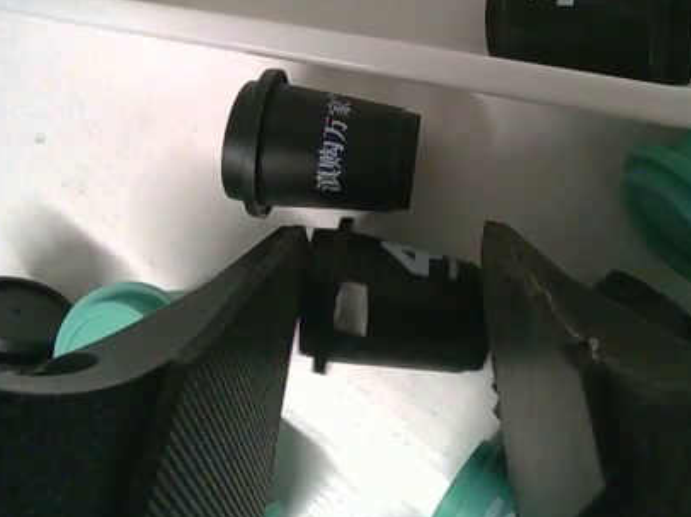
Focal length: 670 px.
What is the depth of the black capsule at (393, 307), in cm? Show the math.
Real size ≈ 2.5 cm
Endpoints: (392, 243), (394, 365)
Size in pixels = √((394 - 392)² + (365 - 243)²) = 122 px
Distance from the camera = focal length × real size / size in pixels = 670 × 2.5 / 122 = 13.7 cm
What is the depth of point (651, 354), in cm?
7.7
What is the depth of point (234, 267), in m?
0.12
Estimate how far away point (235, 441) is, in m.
0.09
